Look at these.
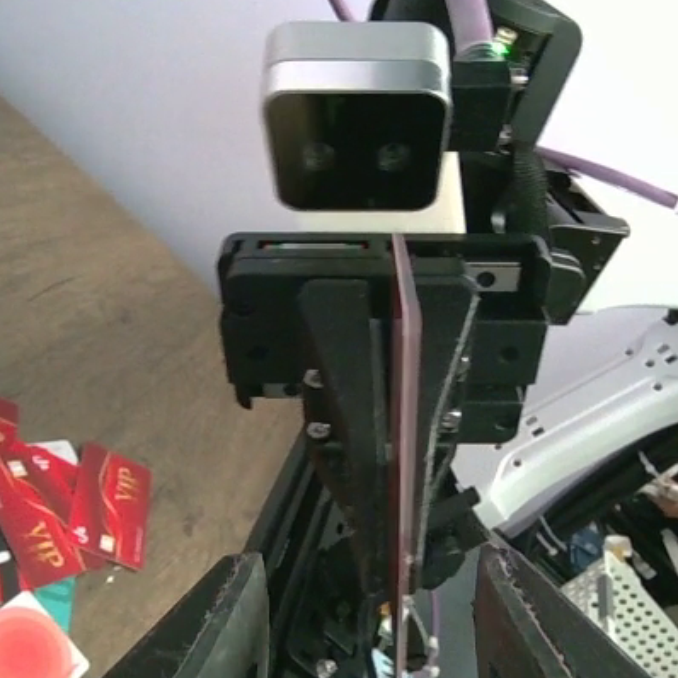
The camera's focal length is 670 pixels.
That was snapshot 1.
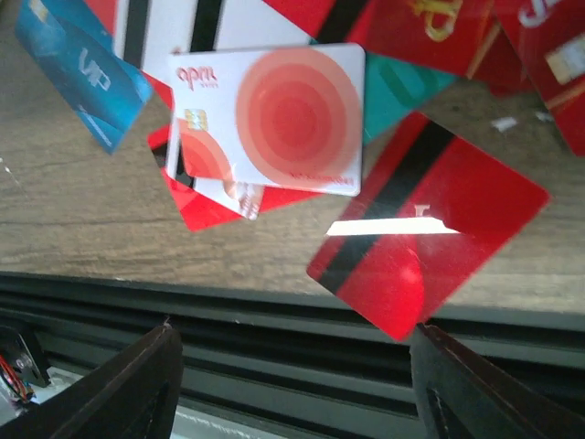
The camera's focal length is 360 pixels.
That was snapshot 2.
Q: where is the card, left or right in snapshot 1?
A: Left
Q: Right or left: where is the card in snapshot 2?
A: Right
